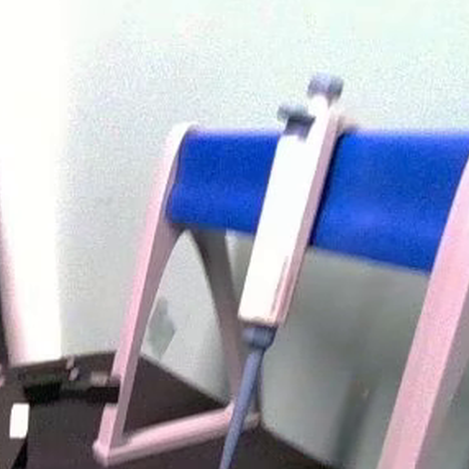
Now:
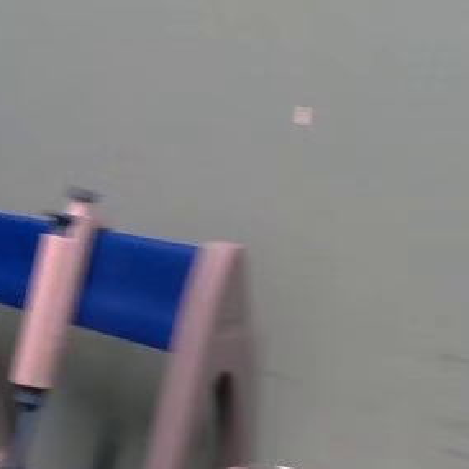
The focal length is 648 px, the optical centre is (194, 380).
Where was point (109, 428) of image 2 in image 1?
[355, 382]
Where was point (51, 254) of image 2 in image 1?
[284, 161]
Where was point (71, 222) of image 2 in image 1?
[311, 121]
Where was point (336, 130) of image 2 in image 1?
out of view
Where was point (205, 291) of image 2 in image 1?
out of view
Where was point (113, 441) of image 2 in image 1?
[361, 398]
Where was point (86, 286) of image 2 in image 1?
[327, 200]
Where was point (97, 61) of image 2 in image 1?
out of view
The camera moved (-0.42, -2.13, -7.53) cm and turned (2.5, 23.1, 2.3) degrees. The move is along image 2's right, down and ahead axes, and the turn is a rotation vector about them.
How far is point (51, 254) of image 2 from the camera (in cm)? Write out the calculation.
Same point in image 1: (284, 161)
Lens distortion: small
Corrected for the turn = (284, 161) rotated by (-2.5, -23.1, -2.3) degrees = (10, 188)
Shift in y = 188 - 254 = -66 px
Pixels from centre = 188 - 380 = -192 px
Depth = (focal length · move down - pixels from centre · move ahead) / shift = (648 · (-2.13) - (-192) · (-7.53)) / (-66) = (-1380.24 - 1445.76) / (-66) = -2826 / (-66) = 42.8 cm
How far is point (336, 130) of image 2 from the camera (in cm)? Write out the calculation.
Same point in image 1: out of view, so can't triangulate
Estimated depth ≈ 42.8 cm
